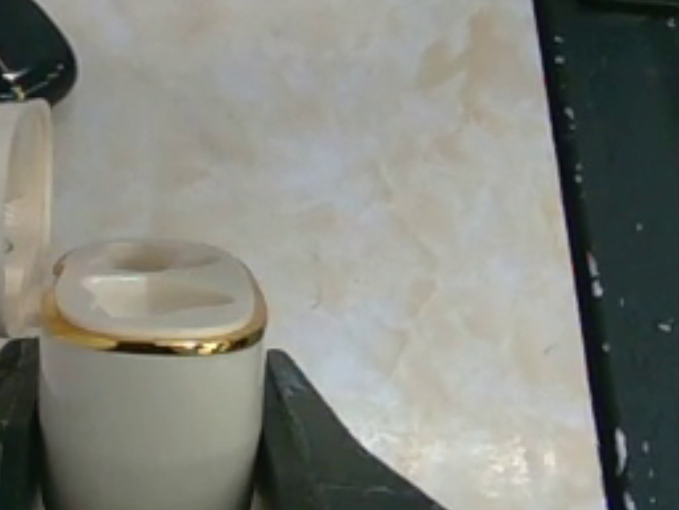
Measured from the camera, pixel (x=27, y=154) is 12.1 centimeters away.
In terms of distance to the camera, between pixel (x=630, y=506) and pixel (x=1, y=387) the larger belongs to pixel (x=630, y=506).
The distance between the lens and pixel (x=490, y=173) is 43.9 centimeters.
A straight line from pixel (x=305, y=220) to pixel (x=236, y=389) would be 30.3 centimeters long.
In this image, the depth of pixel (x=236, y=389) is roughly 10.7 centimeters.
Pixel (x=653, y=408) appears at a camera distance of 40.5 centimeters.
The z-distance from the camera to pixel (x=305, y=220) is 40.9 centimeters.
